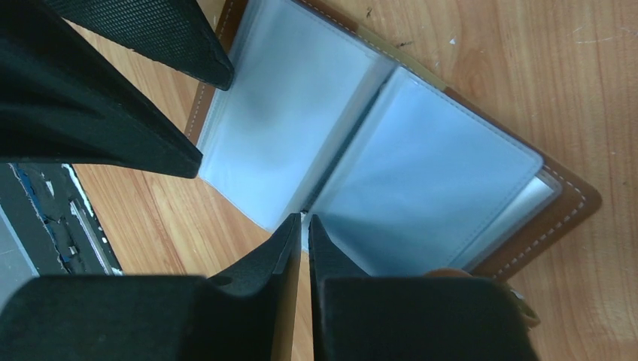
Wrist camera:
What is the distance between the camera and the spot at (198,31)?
approx. 4.8 inches
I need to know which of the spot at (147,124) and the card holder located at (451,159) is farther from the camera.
the card holder located at (451,159)
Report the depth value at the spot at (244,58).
approx. 5.4 inches
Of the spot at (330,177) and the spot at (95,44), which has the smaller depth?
the spot at (330,177)
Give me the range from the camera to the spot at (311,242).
approx. 4.2 inches
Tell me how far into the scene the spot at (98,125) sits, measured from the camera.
approx. 3.6 inches
